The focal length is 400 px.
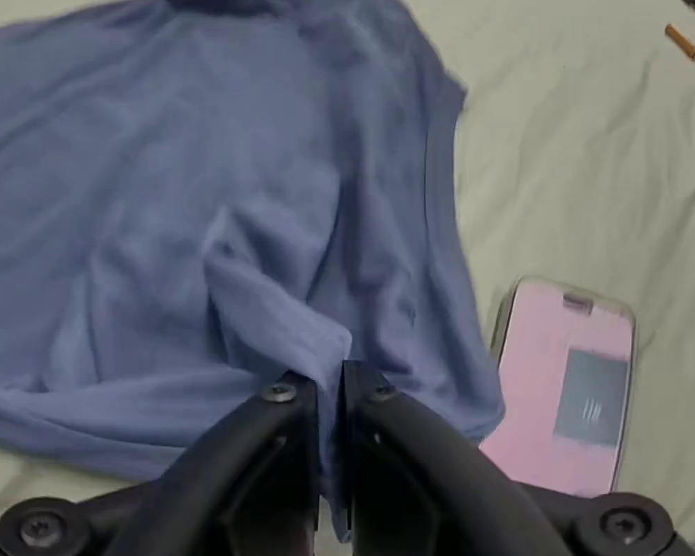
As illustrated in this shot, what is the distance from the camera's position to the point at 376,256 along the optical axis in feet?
0.66

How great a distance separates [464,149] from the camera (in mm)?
252

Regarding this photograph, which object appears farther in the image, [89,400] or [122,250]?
[122,250]

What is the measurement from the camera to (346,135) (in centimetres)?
24.0

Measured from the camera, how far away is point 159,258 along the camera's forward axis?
0.655 feet

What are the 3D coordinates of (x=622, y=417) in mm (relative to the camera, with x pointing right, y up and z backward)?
(140, -80, -170)

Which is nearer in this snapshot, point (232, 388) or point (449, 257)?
point (232, 388)

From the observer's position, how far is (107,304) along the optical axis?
189 mm

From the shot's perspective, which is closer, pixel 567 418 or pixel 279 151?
pixel 567 418

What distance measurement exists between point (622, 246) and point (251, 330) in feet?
0.75

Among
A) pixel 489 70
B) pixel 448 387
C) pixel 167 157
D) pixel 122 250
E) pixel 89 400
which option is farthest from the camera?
pixel 489 70

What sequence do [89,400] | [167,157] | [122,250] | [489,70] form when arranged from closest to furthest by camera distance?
[89,400] < [122,250] < [167,157] < [489,70]

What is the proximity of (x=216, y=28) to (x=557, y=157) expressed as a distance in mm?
325

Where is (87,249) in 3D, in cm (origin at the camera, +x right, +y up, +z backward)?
(-15.5, 1.1, -20.6)

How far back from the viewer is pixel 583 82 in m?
0.30

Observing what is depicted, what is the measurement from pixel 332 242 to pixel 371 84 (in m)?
0.12

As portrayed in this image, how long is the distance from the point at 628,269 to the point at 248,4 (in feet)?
1.29

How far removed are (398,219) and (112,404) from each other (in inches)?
6.45

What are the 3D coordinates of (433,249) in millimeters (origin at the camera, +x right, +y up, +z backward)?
(46, 15, -210)

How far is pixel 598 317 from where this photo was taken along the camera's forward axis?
0.19m

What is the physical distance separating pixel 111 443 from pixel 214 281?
0.319 feet

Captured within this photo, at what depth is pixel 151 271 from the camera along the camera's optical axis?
19.6cm

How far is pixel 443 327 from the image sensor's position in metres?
0.19
